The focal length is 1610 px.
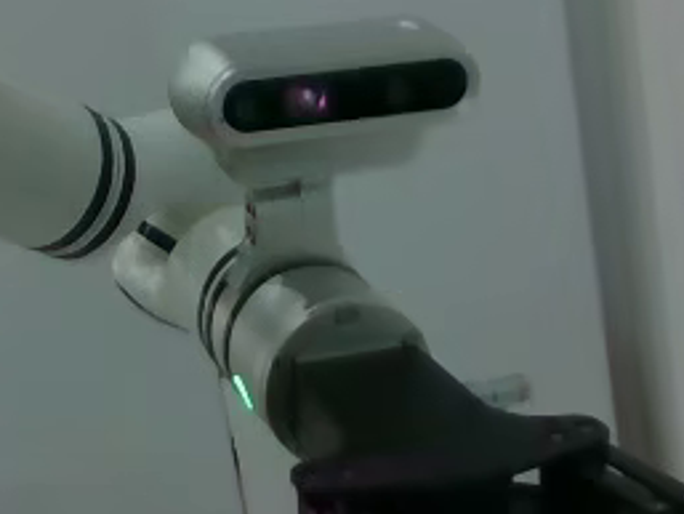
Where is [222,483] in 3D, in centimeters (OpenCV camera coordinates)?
(-9.9, 18.9, 133.2)

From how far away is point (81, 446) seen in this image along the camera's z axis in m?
1.32

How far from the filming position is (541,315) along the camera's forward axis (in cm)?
123.0

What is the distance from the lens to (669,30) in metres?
1.11

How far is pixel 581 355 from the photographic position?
4.064ft

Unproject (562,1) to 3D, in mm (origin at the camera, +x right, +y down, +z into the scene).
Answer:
(154, -179, 1177)

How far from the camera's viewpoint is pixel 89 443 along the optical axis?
1319 mm

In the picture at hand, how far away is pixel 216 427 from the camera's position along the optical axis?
1.32 m

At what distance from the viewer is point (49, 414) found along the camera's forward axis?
1310 mm

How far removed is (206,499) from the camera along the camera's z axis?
133.3 centimetres

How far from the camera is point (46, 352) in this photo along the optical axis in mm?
1291

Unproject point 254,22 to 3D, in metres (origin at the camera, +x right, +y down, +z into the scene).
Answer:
(-0.064, -0.168, 1.174)
